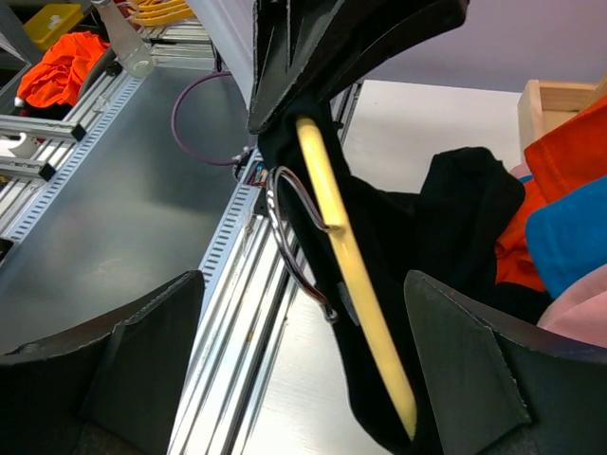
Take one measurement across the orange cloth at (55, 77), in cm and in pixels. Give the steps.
Physical size ≈ 23.8 cm
Endpoints: (39, 107), (82, 32)
Apparent size = √((82 - 39)² + (107 - 32)²) = 86 px
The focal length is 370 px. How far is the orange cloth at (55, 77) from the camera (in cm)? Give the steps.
Distance from the camera = focal length · physical size / apparent size = 370 · 23.8 / 86 = 102.4 cm
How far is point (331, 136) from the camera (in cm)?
19.8
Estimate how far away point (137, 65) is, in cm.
83.2
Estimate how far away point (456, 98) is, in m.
0.696
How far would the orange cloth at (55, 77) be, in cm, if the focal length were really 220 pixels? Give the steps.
Distance from the camera = focal length · physical size / apparent size = 220 · 23.8 / 86 = 60.9 cm
